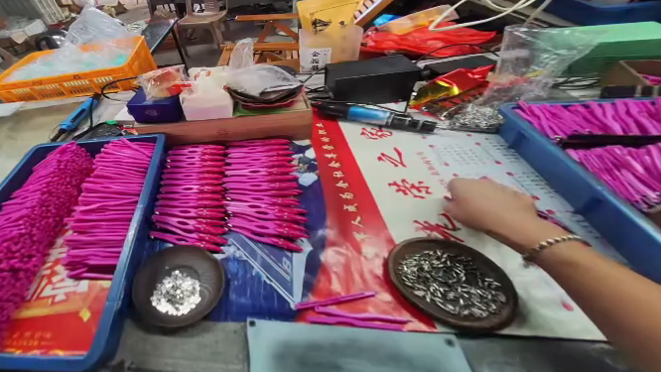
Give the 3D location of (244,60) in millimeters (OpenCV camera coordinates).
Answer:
(-129, -279, 487)

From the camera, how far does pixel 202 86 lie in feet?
1.536

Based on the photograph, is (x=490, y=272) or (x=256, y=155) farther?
(x=256, y=155)

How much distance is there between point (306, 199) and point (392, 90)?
0.363 meters

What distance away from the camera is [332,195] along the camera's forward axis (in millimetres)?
553

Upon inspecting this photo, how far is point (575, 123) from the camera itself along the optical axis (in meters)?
0.597

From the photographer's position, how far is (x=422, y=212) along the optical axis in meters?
0.551

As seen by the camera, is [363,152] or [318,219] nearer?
[318,219]

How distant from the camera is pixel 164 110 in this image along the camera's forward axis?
0.486 meters

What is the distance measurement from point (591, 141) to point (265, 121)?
0.435m

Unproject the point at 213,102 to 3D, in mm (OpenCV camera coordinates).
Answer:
(-184, -180, 492)

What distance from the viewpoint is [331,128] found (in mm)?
668

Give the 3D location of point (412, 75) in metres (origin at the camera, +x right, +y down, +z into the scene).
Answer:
(0.166, -0.294, 0.687)

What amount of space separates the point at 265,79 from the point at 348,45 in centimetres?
43.3

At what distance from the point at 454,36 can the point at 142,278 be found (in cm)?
96.6

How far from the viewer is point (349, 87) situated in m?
0.639

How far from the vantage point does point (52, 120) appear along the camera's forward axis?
0.635 metres

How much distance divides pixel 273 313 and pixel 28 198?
0.420m

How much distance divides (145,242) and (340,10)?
33.70 inches

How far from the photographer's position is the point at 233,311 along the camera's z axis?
1.375ft
